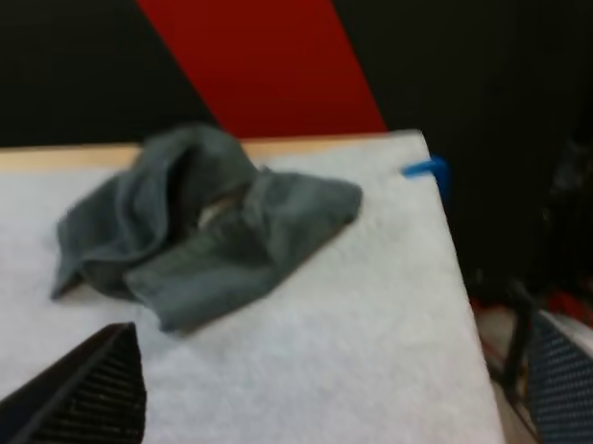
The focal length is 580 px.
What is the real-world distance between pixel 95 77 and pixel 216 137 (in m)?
0.373

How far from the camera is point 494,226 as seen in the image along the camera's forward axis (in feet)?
3.567

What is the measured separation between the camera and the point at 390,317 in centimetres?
55.5

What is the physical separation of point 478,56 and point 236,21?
36.1 centimetres

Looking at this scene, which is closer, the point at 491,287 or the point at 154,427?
the point at 154,427

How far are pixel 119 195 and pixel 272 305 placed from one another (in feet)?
0.661

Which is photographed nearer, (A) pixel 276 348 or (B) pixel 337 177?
(A) pixel 276 348

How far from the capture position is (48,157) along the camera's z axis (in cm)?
76.0

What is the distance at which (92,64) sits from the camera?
93.2 centimetres

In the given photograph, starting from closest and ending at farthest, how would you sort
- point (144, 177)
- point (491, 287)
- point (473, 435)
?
point (473, 435) < point (144, 177) < point (491, 287)

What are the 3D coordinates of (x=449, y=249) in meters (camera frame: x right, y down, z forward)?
(0.162, 0.030, 0.619)

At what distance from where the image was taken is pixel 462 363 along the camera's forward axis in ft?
1.688

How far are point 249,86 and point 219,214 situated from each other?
37.6 cm

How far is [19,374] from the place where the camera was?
0.528m

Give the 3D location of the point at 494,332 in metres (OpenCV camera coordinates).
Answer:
(0.447, 0.249, 1.315)

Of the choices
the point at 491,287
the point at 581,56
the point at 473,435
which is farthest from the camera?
the point at 491,287

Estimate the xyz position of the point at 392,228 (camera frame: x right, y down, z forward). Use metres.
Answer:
(0.106, 0.007, 0.641)

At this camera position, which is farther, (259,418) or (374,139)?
(374,139)

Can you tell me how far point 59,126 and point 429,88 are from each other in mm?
630

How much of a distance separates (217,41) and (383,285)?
20.16 inches

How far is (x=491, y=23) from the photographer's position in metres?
0.834

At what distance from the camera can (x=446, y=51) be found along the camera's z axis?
0.869 meters

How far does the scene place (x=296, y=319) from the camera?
0.557 metres
